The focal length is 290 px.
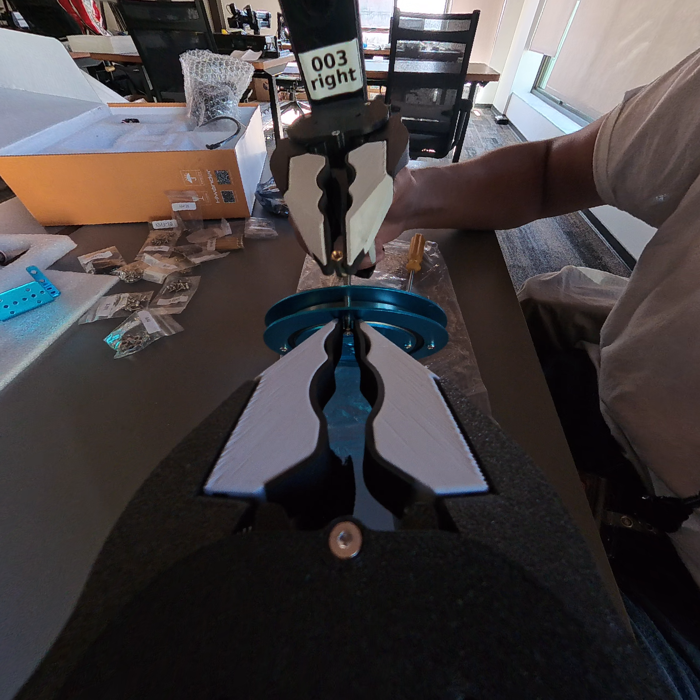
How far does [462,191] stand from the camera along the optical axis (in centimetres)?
34.9

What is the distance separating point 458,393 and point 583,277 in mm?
536

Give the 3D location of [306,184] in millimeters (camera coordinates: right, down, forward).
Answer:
(-26, -98, 173)

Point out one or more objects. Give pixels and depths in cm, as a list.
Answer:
- orange box (125, 182): 37.9 cm
- dark table (94, 435): 21.0 cm

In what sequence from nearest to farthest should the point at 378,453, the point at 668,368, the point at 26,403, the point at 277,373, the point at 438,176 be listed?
the point at 378,453 < the point at 277,373 < the point at 26,403 < the point at 668,368 < the point at 438,176

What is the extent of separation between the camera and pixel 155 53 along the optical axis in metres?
1.63

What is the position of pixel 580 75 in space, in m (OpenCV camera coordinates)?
(2.036, -2.430, 2.598)

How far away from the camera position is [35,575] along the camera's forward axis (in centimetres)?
15.7

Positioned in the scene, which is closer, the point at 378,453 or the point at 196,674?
the point at 196,674

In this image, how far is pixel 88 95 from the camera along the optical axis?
1.794 feet

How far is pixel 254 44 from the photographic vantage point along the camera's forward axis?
6.952ft

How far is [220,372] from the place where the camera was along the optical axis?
24.9cm

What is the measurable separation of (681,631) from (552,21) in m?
5.23

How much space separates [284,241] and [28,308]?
270 millimetres

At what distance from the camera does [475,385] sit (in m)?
0.25

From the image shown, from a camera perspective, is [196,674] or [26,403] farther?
[26,403]

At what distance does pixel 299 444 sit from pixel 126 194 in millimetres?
483

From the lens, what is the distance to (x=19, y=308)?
279mm
